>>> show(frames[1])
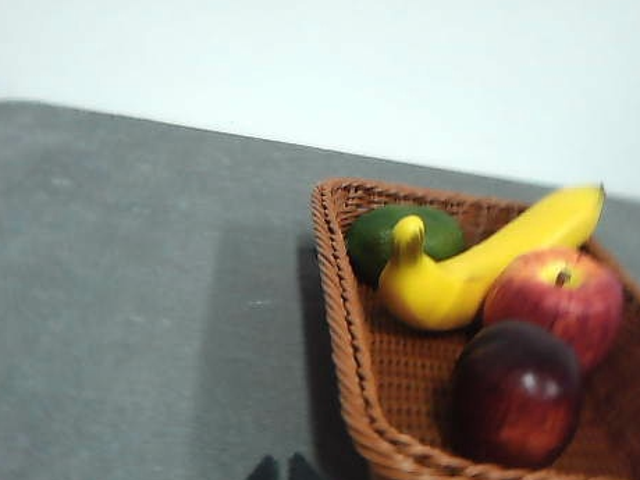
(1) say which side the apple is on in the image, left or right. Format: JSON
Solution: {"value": "right"}
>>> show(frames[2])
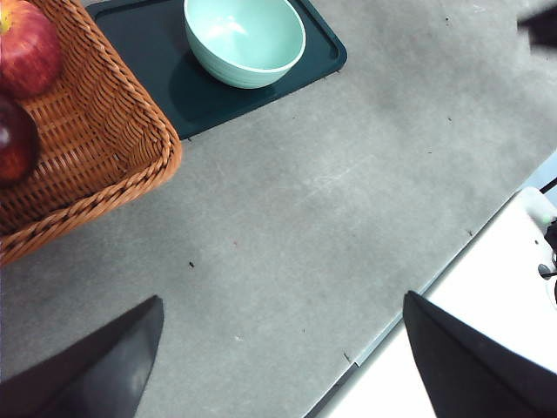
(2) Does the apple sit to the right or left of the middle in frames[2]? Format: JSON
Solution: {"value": "left"}
